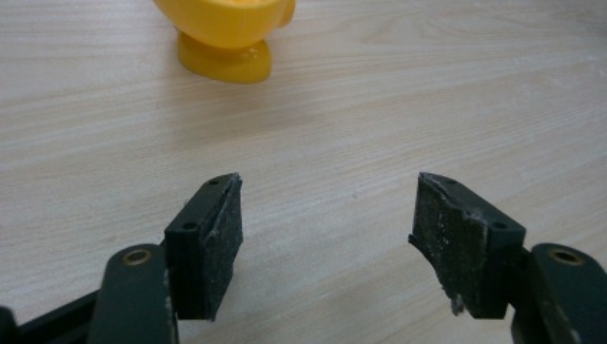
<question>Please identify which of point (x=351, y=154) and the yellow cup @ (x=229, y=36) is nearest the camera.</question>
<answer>The yellow cup @ (x=229, y=36)</answer>
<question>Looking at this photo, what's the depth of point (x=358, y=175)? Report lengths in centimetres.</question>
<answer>15.3 cm</answer>
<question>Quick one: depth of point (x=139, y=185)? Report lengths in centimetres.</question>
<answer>12.3 cm</answer>
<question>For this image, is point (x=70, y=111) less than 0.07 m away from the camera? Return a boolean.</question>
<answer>False</answer>
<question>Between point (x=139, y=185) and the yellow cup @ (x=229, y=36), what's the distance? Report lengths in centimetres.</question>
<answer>7.5 cm</answer>
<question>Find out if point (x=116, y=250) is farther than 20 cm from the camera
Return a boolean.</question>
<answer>False</answer>
